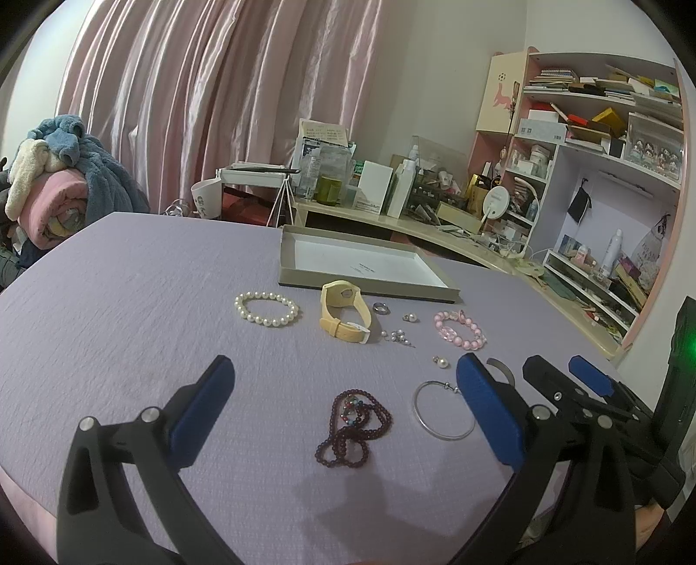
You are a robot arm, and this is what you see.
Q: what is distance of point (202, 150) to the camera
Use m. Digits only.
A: 0.912
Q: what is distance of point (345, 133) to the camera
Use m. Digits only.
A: 0.948
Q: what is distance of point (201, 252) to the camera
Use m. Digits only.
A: 0.383
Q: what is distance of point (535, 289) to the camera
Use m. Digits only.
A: 0.658
